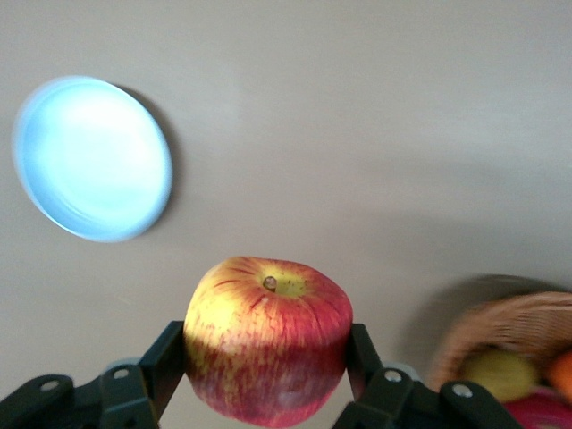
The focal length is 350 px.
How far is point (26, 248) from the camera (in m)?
0.493
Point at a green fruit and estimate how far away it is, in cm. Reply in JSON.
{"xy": [505, 373], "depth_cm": 40.1}
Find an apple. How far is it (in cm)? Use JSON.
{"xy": [266, 328], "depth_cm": 12.5}
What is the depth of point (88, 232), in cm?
45.8
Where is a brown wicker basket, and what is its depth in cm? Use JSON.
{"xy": [531, 325], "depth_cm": 39.8}
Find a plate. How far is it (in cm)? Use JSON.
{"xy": [92, 156], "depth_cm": 44.4}
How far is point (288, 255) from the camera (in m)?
0.454
